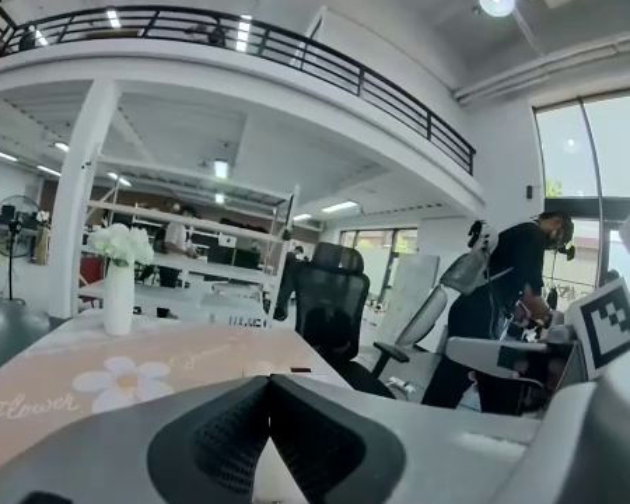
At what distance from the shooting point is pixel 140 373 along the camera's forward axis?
267 millimetres

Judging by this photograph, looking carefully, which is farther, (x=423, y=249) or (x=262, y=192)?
(x=423, y=249)

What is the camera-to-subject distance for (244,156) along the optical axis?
3308 mm

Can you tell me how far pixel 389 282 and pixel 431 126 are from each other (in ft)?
10.370

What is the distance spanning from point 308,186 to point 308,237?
155.8 cm

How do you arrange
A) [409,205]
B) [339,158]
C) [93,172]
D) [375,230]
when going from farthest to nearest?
1. [375,230]
2. [409,205]
3. [339,158]
4. [93,172]

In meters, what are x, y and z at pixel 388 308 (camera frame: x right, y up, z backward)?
(1.427, -1.061, -3.996)

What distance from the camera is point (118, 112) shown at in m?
1.894

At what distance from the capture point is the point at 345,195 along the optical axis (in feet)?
13.861

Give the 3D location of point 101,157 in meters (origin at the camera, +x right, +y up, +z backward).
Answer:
(-1.828, 0.910, -1.215)

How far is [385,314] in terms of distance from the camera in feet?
13.172

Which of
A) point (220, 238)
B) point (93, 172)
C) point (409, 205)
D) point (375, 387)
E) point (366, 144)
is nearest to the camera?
point (375, 387)

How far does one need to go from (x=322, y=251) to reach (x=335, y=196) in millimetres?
3150

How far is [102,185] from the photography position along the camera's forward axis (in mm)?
3691

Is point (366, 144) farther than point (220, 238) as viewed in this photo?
No

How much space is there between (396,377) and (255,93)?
3326 millimetres

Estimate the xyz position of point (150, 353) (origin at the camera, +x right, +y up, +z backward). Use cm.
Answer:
(-34.5, -22.0, -33.6)

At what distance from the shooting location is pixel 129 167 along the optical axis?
1.400 meters

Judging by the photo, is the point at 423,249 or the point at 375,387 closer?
the point at 375,387

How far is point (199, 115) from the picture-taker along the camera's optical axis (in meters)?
2.273

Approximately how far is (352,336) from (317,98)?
7.204 ft

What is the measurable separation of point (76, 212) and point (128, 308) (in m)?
1.814

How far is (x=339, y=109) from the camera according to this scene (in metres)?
2.067
